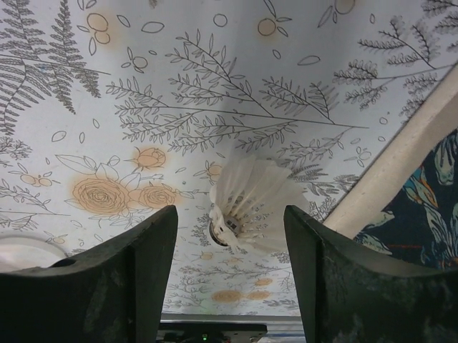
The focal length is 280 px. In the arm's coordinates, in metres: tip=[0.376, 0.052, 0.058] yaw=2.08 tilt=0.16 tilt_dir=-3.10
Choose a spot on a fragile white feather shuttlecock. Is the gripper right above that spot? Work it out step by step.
Fragile white feather shuttlecock: at (252, 193)
Going straight down, the gripper lands at: (223, 152)
Gap right in the picture ≈ 0.020 m
Gap up in the picture ≈ -0.030 m
Picture right, in the arm's axes = (cos(yaw), sin(yaw)) = (cos(2.08), sin(2.08)) = (-0.487, 0.873)
Picture up, in the arm's axes = (-sin(yaw), cos(yaw)) = (-0.873, -0.487)
Move = gap right × picture right + gap up × picture up = 0.020 × (-0.487, 0.873) + (-0.030) × (-0.873, -0.487) = (0.016, 0.032) m
Goal = tip + move = (0.376, 0.052) + (0.016, 0.032) = (0.392, 0.084) m
Distance to move = √(0.016² + 0.032²) = 0.036 m
Lined up (within 0.02 m)? 0.036 ≥ 0.02, so no
